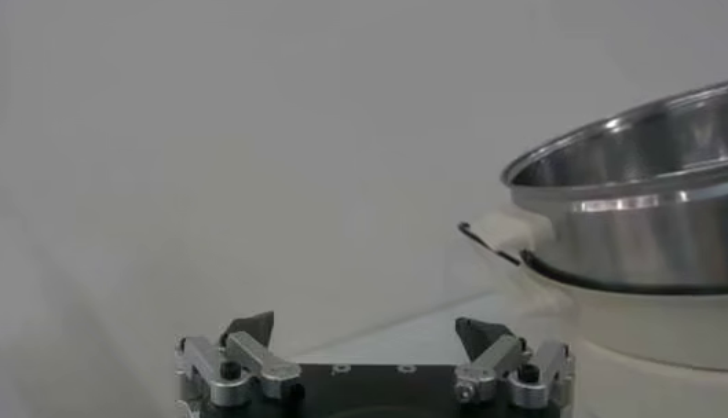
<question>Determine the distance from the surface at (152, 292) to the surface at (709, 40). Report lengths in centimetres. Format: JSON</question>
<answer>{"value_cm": 86.6}</answer>
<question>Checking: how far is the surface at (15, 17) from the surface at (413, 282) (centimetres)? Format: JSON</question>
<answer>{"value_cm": 67.7}</answer>
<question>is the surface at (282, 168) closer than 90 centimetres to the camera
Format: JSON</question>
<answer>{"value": true}</answer>
